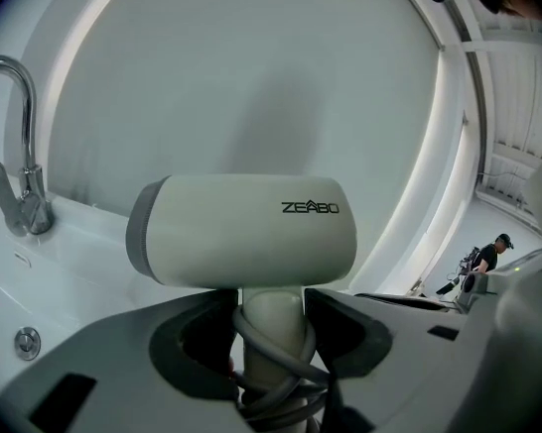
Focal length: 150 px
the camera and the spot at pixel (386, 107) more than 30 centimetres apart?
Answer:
yes
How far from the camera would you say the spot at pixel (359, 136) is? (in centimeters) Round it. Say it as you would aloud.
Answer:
forty-five centimetres
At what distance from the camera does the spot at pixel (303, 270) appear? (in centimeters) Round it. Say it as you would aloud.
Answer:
seven centimetres
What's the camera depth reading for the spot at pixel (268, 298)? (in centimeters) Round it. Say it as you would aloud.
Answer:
seven centimetres
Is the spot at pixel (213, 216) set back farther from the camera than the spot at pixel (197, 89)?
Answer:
no
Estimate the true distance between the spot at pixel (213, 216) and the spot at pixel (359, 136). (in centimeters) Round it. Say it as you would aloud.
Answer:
fifty-nine centimetres
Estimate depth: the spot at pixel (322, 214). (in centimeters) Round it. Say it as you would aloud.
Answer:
seven centimetres
